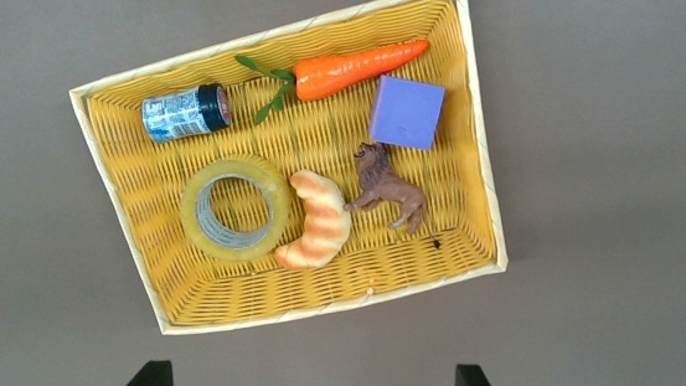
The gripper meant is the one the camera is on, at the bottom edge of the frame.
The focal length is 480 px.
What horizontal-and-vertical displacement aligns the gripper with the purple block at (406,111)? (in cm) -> 6.8 cm to the right / 11.0 cm up
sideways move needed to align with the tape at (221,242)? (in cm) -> 12.5 cm to the left
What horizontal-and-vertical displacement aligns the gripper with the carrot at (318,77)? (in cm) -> 1.8 cm to the left / 14.5 cm up
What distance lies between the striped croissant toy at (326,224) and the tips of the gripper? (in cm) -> roughly 36.1 cm
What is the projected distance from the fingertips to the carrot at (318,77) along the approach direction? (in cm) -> roughly 33.6 cm
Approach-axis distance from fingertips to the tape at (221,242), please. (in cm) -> roughly 35.5 cm
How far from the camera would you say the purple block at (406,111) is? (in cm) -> roughly 46.3 cm
